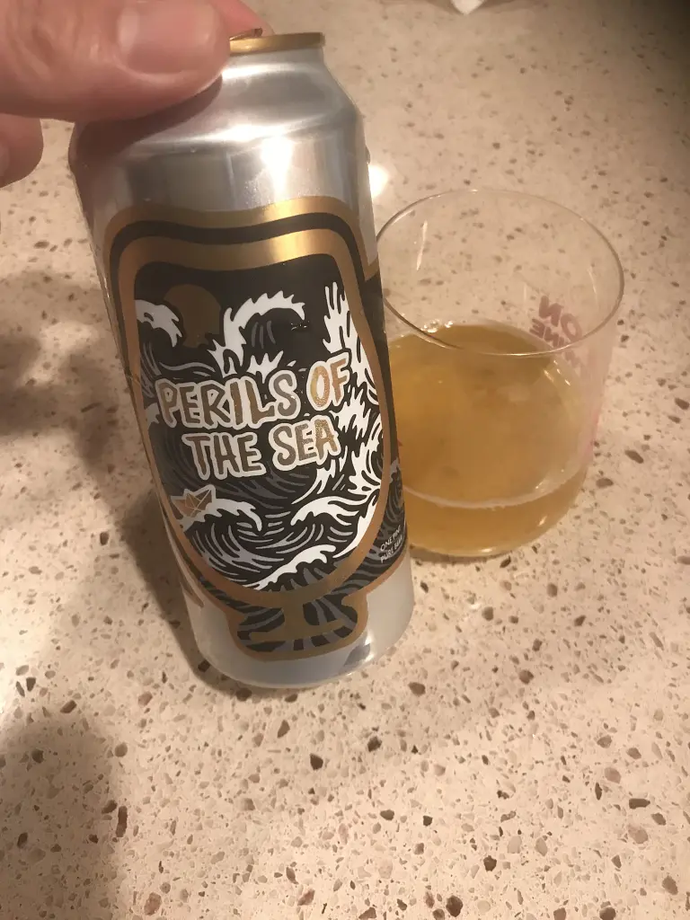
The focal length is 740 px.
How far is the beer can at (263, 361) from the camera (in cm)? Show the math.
Endpoints: (230, 49), (386, 649)
Actual span ≈ 16.3 cm
Span in pixels = sqrt((386 - 230)^2 + (649 - 49)^2) = 620 px
Distance = focal length * actual span / span in pixels = 740 * 16.3 / 620 = 19.5 cm
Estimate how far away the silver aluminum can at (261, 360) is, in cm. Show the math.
Endpoints: (232, 41), (389, 650)
Actual span ≈ 16.5 cm
Span in pixels = sqrt((389 - 232)^2 + (650 - 41)^2) = 629 px
Distance = focal length * actual span / span in pixels = 740 * 16.5 / 629 = 19.4 cm
